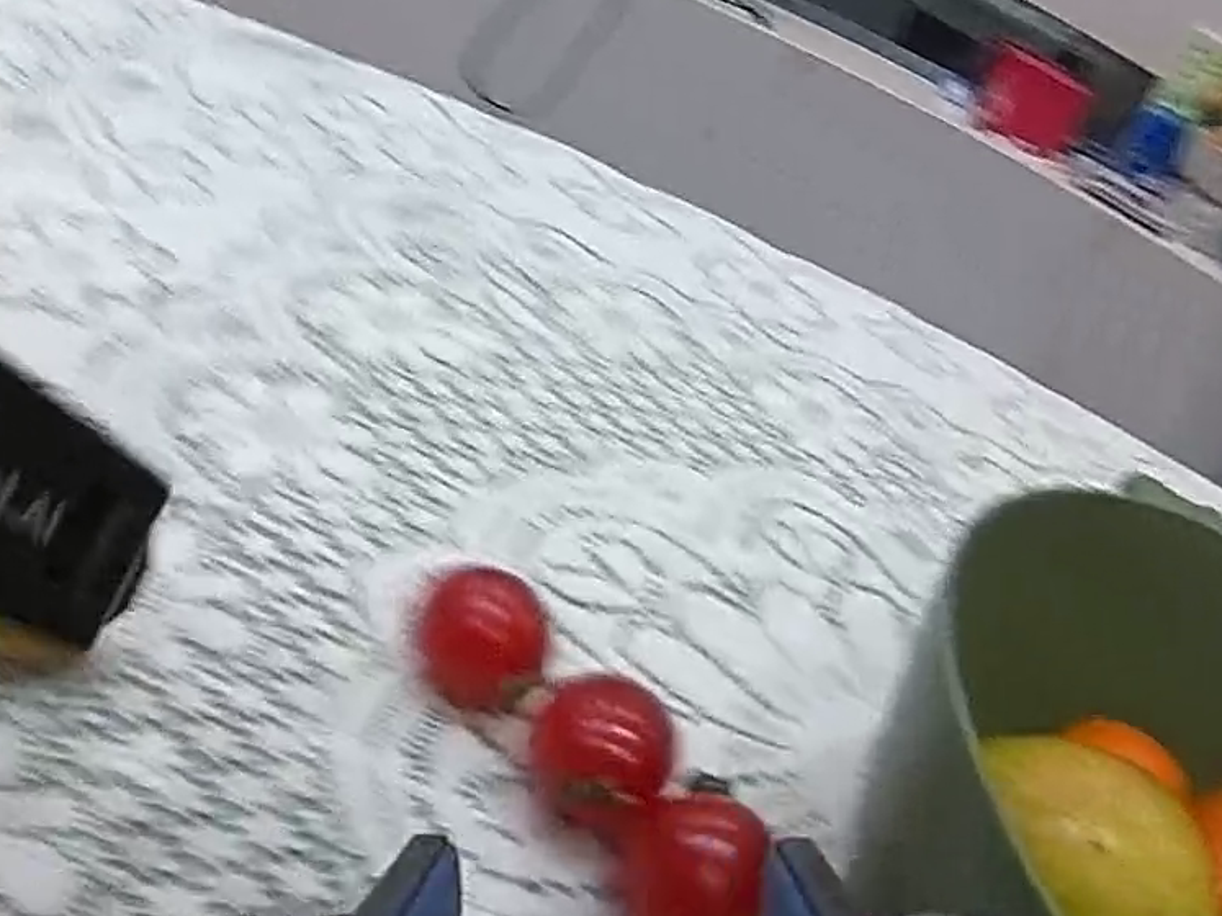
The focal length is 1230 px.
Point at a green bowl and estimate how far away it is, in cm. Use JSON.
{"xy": [1073, 606], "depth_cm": 26.4}
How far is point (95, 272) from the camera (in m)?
0.325
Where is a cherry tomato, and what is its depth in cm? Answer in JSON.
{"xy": [483, 635], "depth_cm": 24.7}
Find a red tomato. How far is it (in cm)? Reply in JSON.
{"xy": [692, 857], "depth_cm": 21.6}
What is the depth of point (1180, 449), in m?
1.719
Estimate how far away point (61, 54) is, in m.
0.438
